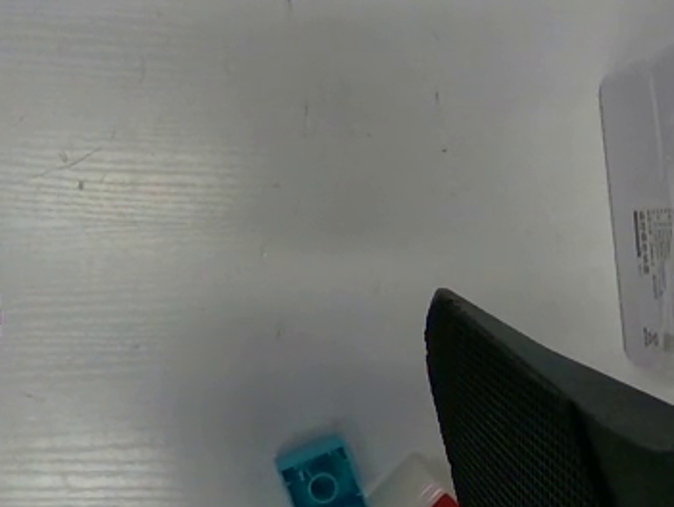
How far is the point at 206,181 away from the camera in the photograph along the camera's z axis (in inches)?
13.76

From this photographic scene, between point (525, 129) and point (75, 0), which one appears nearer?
point (75, 0)

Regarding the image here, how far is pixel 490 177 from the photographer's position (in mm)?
374

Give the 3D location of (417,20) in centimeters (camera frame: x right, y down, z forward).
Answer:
(3.9, -11.4, 36.8)

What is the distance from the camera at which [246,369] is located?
353 millimetres

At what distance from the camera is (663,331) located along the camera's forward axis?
352 millimetres

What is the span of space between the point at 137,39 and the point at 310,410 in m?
0.193

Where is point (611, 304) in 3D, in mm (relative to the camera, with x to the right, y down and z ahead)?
(131, 24, 385)

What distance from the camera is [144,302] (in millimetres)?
344

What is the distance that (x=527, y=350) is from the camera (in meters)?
0.113

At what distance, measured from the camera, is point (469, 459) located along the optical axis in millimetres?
126

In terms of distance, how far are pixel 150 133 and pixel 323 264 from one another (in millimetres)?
102

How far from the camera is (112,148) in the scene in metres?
0.341

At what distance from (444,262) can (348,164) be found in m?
0.066

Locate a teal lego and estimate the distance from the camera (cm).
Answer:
(321, 482), 34.3 cm

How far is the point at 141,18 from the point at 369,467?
238 millimetres

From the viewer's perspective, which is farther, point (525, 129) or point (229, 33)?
point (525, 129)
